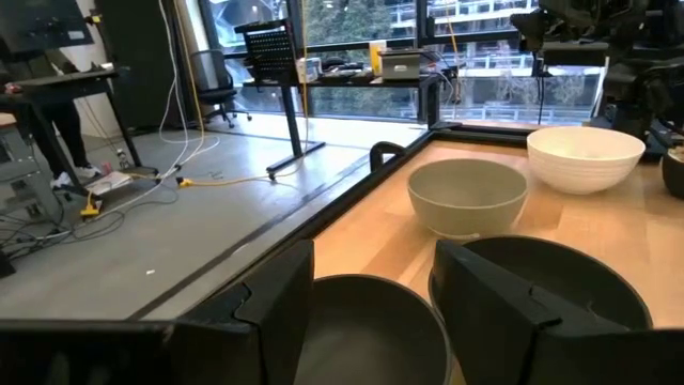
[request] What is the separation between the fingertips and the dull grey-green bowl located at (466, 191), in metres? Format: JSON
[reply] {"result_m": 0.43}
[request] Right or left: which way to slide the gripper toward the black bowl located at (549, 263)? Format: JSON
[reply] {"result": "right"}
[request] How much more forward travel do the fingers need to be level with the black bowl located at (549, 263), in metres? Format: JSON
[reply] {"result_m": 0.19}
